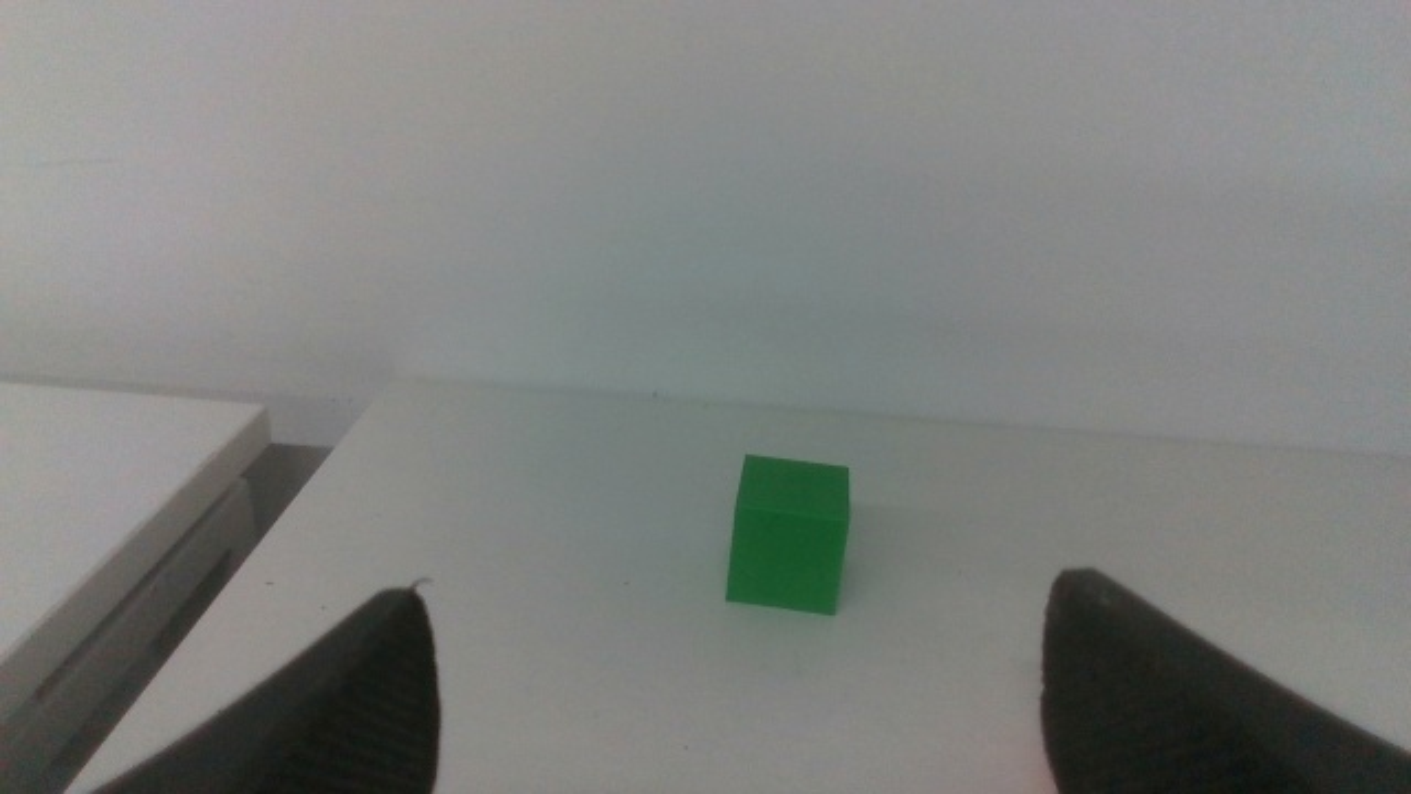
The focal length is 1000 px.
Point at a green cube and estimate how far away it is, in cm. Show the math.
Location: (790, 503)
Opposite edges: (780, 608), (799, 462)
Size in pixels = √((799 - 780)² + (608 - 462)²) = 147 px
Actual size ≈ 6.9 cm
Depth = focal length · actual size / size in pixels = 1000 · 6.9 / 147 = 46.9 cm
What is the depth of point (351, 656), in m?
0.10
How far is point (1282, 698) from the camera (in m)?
0.09
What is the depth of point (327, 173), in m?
0.60
